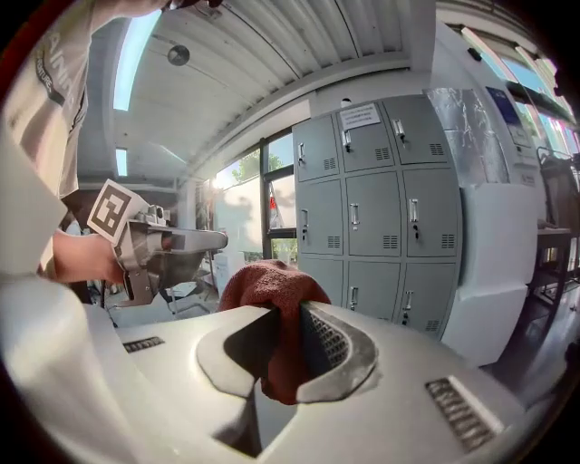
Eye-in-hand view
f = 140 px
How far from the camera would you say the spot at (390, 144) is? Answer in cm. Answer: 54.9 cm from the camera.
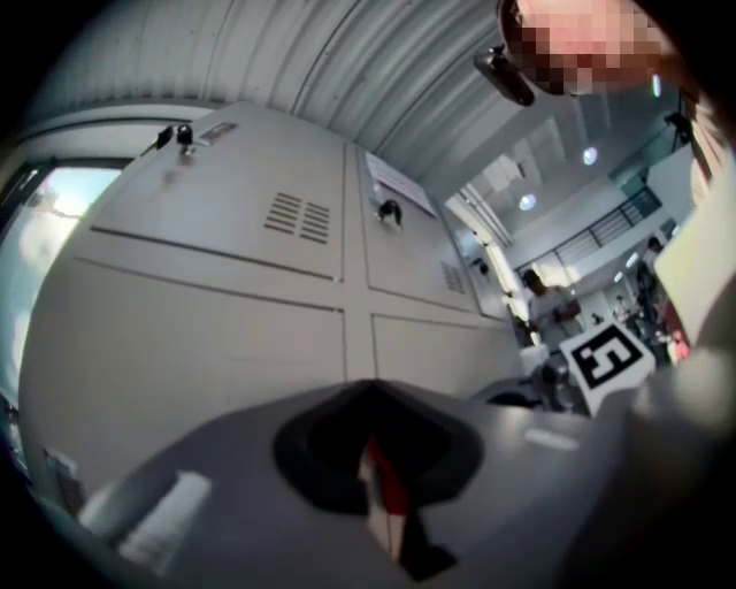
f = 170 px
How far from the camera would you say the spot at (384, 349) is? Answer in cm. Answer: 16.4 cm from the camera.
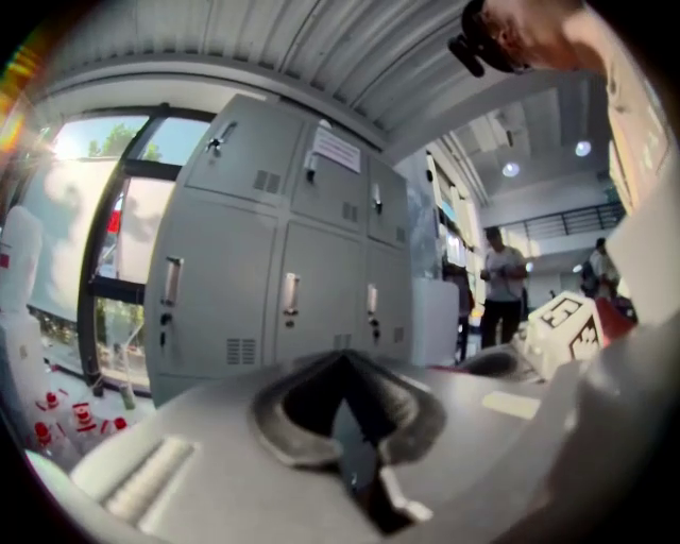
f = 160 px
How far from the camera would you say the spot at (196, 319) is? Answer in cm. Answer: 27.3 cm from the camera.
